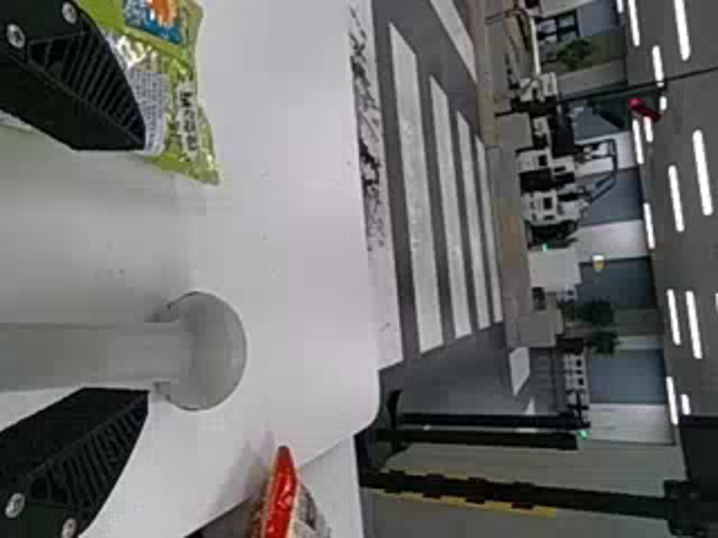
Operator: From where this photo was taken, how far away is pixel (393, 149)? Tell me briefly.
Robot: The depth of pixel (393, 149) is 313.2 cm.
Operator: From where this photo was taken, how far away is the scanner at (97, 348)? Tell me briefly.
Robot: The depth of the scanner at (97, 348) is 21.2 cm.
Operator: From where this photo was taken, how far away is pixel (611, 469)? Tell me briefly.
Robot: The depth of pixel (611, 469) is 229.0 cm.
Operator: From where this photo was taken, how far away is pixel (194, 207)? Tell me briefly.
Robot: The depth of pixel (194, 207) is 35.0 cm.
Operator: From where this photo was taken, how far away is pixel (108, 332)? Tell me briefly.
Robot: The depth of pixel (108, 332) is 22.0 cm.
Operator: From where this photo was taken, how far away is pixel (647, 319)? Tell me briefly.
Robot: The depth of pixel (647, 319) is 1355.7 cm.
